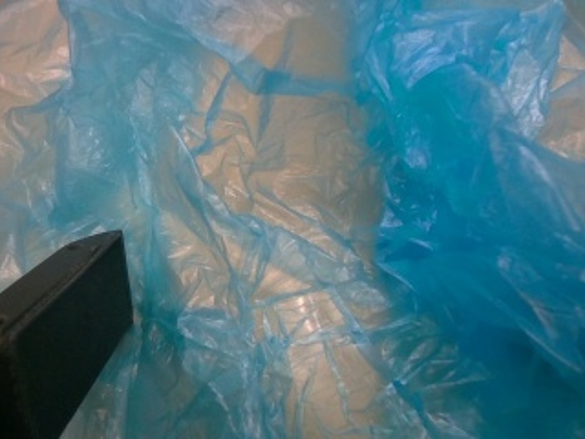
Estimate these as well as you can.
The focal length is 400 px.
Prompt: For my depth test, please say which of the spot at pixel (x=52, y=156) and the spot at pixel (x=106, y=406) is the farther object. Answer in JSON.
Response: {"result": "spot at pixel (x=52, y=156)"}

Prompt: What's the as-the-crow-flies distance from the spot at pixel (x=311, y=377) to the spot at pixel (x=106, y=406)? In millimetres, please. Answer in JSON.
Response: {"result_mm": 47}

Prompt: does the spot at pixel (x=209, y=112) sit further than 300 millimetres away from the lens
Answer in JSON.
Response: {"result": false}

